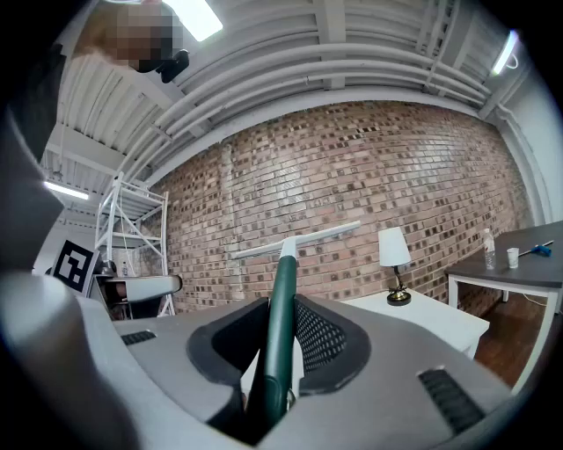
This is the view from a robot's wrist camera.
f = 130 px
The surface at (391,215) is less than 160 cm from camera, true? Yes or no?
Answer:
yes
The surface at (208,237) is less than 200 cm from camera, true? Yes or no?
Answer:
yes
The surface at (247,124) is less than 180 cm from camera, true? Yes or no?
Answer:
yes
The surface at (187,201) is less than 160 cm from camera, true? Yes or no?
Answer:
yes
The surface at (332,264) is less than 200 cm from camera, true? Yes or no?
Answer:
yes
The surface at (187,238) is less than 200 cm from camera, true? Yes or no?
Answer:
yes
